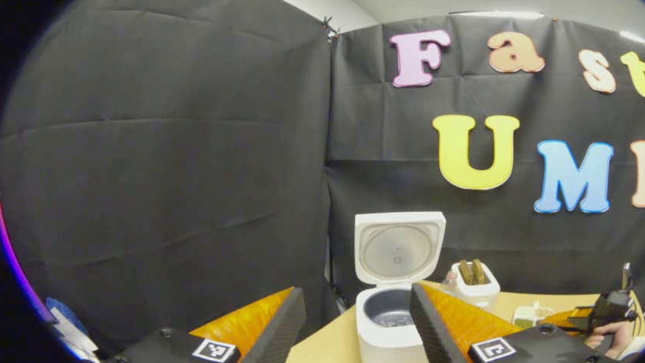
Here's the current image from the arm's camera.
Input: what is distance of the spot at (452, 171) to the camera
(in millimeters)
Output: 909 mm
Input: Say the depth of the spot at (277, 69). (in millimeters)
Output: 1003 mm
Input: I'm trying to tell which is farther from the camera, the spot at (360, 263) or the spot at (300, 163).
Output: the spot at (300, 163)
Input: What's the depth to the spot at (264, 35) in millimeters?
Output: 923 mm
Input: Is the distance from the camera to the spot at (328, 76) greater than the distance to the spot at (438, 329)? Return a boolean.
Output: true
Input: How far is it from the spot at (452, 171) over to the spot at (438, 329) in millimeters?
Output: 969 mm
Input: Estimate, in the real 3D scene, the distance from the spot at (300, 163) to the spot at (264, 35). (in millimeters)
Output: 726 mm
